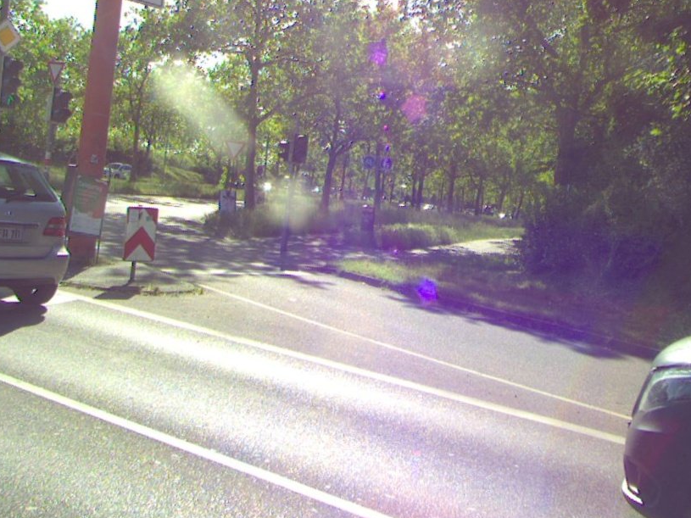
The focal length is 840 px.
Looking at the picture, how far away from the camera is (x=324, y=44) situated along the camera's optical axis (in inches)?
1296

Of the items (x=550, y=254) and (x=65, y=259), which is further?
(x=550, y=254)

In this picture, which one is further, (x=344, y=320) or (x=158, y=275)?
(x=158, y=275)

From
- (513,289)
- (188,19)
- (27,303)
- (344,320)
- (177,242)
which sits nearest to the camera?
(27,303)

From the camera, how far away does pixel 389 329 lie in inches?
436

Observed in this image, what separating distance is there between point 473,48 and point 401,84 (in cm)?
398

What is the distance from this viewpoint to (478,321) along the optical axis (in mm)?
13115

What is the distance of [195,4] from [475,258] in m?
17.4

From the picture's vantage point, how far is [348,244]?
1011 inches

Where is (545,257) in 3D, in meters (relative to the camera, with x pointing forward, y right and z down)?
(17.34, 4.20, -0.03)

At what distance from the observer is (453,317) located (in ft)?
43.4

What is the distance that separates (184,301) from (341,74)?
24573 mm

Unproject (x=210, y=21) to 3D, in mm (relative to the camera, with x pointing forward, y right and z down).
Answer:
(38478, -6175, -10554)

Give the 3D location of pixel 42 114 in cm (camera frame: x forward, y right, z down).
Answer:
(7259, -2582, -1200)

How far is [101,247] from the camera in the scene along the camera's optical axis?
17.4 meters

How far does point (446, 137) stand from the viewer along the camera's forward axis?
29989mm

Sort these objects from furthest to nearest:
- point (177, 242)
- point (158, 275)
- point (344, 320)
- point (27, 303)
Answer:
point (177, 242), point (158, 275), point (344, 320), point (27, 303)

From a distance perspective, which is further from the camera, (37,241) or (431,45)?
(431,45)

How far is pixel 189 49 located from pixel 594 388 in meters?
27.9

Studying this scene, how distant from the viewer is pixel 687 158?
17.1 meters

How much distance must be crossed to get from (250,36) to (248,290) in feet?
72.4

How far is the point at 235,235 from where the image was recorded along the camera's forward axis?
2588 cm

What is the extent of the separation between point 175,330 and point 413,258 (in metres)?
15.4
